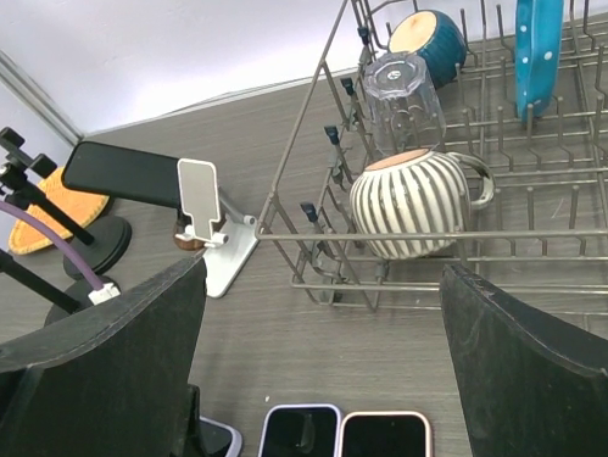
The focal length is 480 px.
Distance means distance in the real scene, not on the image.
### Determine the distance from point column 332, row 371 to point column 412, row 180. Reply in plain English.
Point column 332, row 371 and point column 412, row 180 are 0.199 meters apart.

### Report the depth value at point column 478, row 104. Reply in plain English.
Relative to the camera, point column 478, row 104 sits at a depth of 0.577 meters.

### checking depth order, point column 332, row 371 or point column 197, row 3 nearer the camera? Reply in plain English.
Of point column 332, row 371 and point column 197, row 3, the camera is closer to point column 332, row 371.

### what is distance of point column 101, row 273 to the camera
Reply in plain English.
Point column 101, row 273 sits 0.693 meters from the camera.

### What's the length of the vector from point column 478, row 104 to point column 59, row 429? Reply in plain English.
In the real scene, point column 478, row 104 and point column 59, row 429 are separated by 0.593 meters, point to point.

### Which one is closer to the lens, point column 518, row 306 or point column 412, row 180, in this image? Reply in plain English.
Between point column 518, row 306 and point column 412, row 180, the one that comes first in depth is point column 518, row 306.

